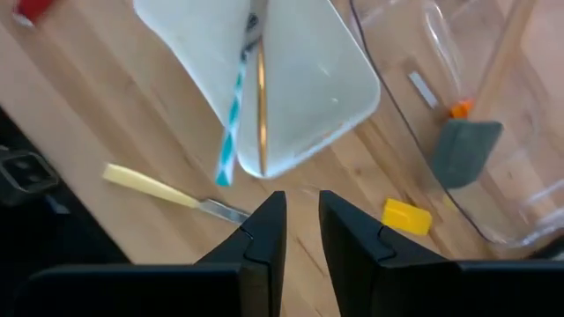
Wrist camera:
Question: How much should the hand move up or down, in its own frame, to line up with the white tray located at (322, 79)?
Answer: Up by 24 millimeters.

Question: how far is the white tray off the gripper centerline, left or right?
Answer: Right by 33 millimeters.

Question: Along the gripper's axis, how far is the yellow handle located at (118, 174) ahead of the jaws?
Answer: 197 millimeters.

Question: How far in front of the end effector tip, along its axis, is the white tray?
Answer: 226 millimeters.

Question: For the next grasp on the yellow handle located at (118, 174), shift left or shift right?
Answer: Left.

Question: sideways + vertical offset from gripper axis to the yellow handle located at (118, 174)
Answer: Left by 193 millimeters; down by 76 millimeters.

